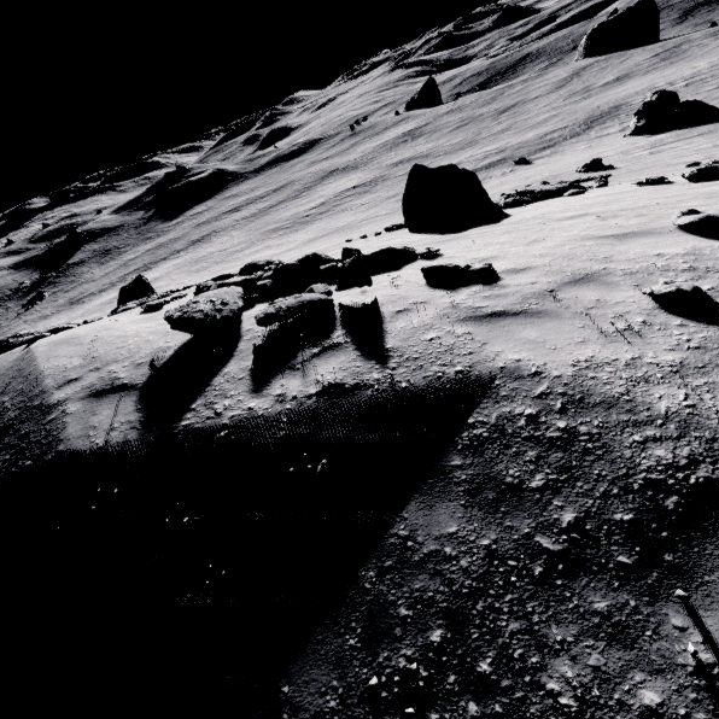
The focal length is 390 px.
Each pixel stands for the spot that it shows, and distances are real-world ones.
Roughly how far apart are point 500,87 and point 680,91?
5435 centimetres

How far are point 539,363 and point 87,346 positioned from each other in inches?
339

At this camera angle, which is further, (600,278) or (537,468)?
(600,278)

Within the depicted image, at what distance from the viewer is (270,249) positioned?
4114 cm

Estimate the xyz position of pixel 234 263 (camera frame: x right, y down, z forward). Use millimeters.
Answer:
(-12828, -9841, 39850)

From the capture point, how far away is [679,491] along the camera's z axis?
2840 mm

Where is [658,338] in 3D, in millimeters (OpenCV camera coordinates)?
(3210, -224, 4161)

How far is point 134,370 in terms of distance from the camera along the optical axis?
646 centimetres

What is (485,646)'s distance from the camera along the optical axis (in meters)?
2.59

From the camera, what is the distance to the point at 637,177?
1661cm

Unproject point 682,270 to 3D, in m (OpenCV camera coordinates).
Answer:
(4.65, -1.27, 5.59)

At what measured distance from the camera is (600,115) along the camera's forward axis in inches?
1584

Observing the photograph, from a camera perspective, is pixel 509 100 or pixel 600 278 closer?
pixel 600 278

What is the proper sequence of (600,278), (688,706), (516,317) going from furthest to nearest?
(600,278), (516,317), (688,706)

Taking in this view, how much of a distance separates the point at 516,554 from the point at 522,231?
28.1ft

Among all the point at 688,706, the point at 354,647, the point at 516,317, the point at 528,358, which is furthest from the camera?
the point at 516,317

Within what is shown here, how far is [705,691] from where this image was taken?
213cm

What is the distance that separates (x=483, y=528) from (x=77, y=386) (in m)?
6.74

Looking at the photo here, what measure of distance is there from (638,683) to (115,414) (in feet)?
19.9

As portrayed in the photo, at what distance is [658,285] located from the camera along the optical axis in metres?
4.94

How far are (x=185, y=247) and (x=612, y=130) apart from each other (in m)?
64.0

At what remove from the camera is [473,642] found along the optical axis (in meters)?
2.62

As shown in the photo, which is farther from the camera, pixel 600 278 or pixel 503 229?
pixel 503 229
